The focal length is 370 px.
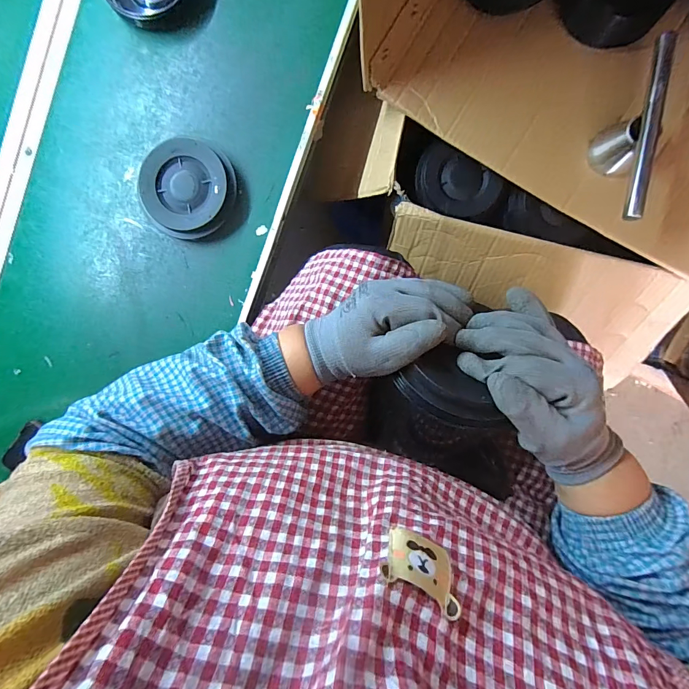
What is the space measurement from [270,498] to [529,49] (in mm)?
604

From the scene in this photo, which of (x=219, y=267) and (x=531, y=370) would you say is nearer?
(x=531, y=370)

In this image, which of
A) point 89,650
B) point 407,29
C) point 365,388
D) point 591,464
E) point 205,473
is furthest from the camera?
point 407,29

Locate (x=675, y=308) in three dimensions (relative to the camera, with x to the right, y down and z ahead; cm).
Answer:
(44.2, -4.8, 51.3)

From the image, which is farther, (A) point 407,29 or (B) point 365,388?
(A) point 407,29

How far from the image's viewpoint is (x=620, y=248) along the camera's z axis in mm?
482

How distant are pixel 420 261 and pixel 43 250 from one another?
51.8cm

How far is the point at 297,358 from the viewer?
1.031 ft

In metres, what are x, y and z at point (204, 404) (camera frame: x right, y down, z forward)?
(-0.111, 0.047, 0.293)

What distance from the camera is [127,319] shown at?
1.606 ft

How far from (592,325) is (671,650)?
0.397m

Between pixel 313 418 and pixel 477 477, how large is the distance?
0.536 feet

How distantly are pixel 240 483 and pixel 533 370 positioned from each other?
0.216 m

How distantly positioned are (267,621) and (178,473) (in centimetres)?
10.6

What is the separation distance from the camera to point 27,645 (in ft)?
0.513

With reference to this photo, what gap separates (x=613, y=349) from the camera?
57.5cm

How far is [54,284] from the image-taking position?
48.8 centimetres

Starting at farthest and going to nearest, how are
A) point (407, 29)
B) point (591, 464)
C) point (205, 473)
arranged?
point (407, 29)
point (591, 464)
point (205, 473)

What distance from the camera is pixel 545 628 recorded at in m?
0.207

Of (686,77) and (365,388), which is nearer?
(365,388)

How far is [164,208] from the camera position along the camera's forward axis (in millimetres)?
460

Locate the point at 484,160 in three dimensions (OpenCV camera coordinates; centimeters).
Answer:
(18.0, -23.8, 48.5)

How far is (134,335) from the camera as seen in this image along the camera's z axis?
0.493 meters
